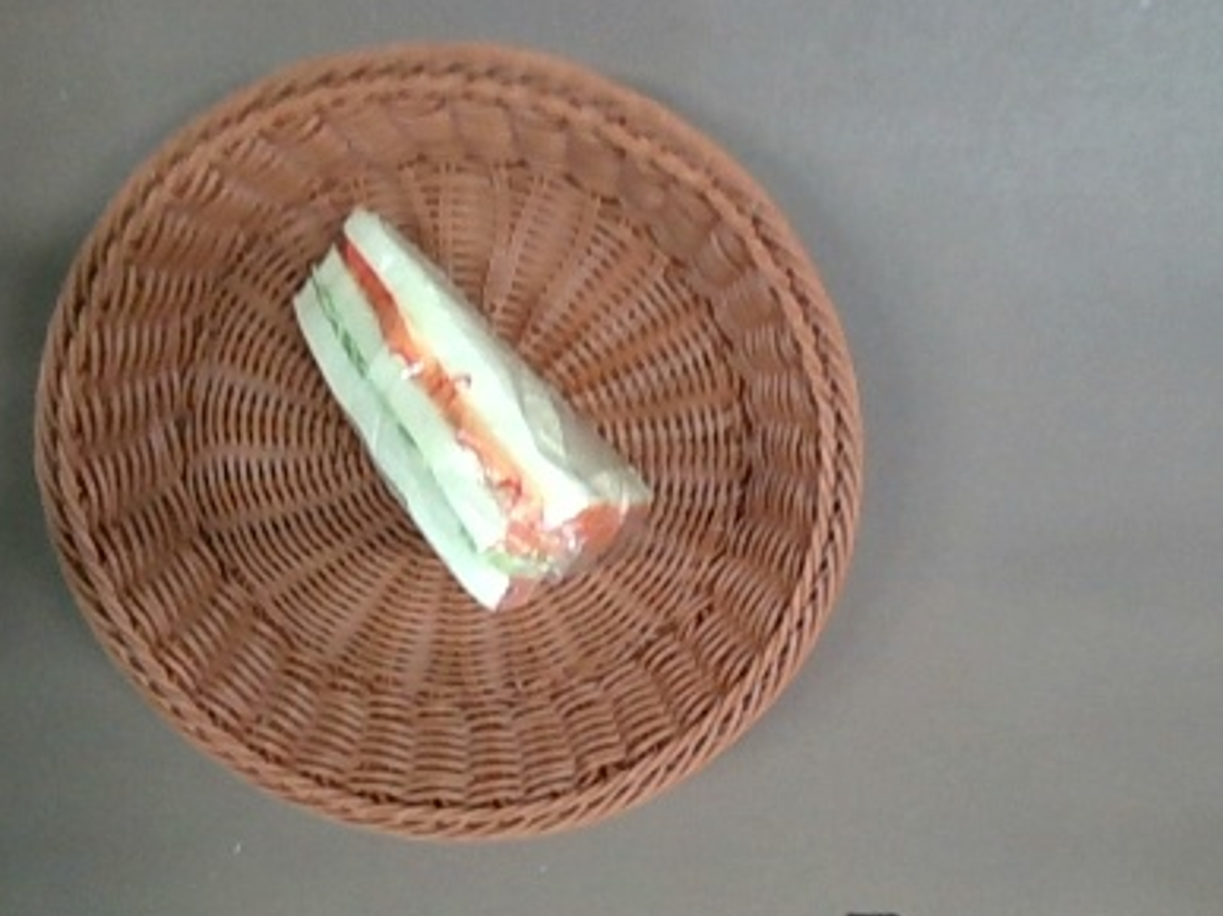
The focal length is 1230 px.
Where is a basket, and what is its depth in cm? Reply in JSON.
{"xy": [178, 576], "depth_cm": 47.1}
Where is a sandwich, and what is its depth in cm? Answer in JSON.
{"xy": [469, 412], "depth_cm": 38.4}
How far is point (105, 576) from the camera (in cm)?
44.5
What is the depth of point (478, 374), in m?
0.389
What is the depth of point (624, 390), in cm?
46.7
